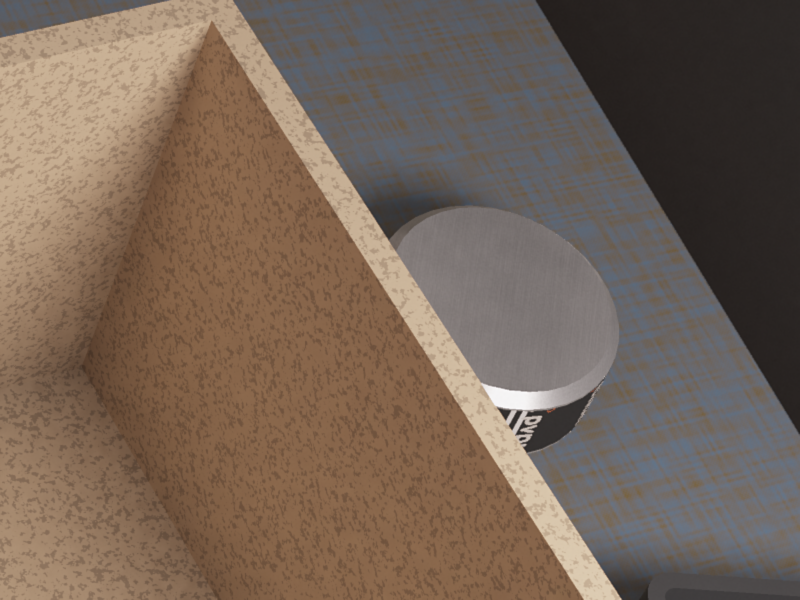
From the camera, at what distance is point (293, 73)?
1.172 meters

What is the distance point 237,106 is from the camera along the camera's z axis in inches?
36.78

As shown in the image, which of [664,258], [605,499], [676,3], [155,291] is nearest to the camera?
[155,291]

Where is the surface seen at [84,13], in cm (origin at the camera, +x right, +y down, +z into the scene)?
(-11.1, -10.1, 115.9)

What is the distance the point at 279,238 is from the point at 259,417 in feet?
0.207

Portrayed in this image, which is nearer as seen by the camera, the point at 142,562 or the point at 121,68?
the point at 121,68

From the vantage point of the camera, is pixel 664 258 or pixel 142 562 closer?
pixel 142 562

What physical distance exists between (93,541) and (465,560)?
17.0 centimetres

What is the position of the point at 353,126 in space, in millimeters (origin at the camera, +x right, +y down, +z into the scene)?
(-16, -61, 1164)

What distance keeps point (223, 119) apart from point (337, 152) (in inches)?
8.40

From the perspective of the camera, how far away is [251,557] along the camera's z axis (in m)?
0.993

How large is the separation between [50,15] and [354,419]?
28.9 cm

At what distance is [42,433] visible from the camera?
1037 mm

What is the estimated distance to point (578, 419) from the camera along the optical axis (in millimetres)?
1097

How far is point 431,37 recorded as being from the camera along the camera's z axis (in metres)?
1.204

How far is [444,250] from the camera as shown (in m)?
1.093

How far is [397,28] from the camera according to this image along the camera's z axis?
120.2 centimetres
